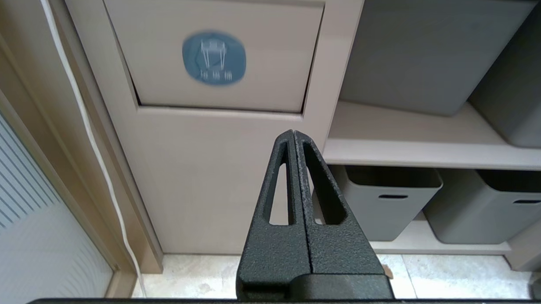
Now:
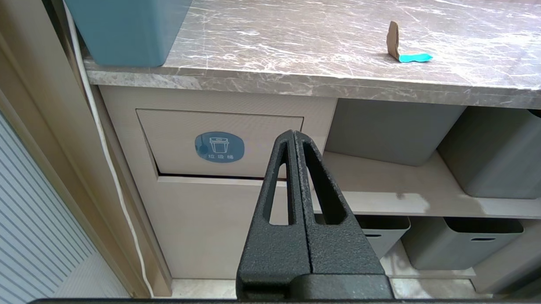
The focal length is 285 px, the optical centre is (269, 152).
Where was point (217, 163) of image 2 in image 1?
[212, 86]
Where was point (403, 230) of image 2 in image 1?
[434, 190]
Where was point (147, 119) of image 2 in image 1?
[118, 10]
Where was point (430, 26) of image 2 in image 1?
out of view
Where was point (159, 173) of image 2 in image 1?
[139, 103]
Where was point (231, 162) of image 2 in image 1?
[229, 84]
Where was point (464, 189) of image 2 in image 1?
[506, 138]
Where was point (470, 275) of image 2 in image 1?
[505, 250]
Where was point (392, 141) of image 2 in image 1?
[420, 81]
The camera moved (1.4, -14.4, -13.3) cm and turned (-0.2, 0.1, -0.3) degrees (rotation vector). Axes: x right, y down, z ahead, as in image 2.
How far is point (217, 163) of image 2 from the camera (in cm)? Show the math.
Match in image 1: (212, 86)
Lens distortion: small
Corrected for the turn = (212, 86) rotated by (0.2, -0.1, 0.3) degrees = (212, 85)
Parallax in y = 85 − 163 = -78 px
Pixels from centre = 85 − 152 = -67 px
Depth = (focal length × move down − pixels from centre × move ahead) / parallax = (285 × (-14.4) − (-67) × (-13.3)) / (-78) = (-4104 − 891.1) / (-78) = -4995.1 / (-78) = 64.0 cm
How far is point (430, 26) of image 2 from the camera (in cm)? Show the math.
Match in image 1: out of view, so can't triangulate
Depth by eye ≈ 63.2 cm
